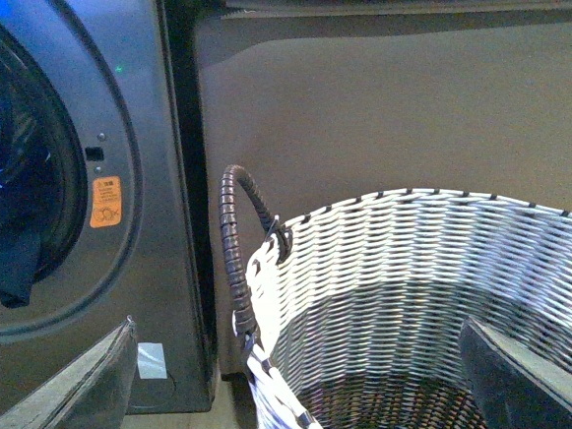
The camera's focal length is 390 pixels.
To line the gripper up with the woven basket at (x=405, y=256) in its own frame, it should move 16.1 centimetres to the right and 17.1 centimetres down.
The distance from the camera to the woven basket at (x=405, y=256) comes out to 45.0 centimetres.
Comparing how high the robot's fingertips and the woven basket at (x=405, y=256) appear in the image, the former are lower.
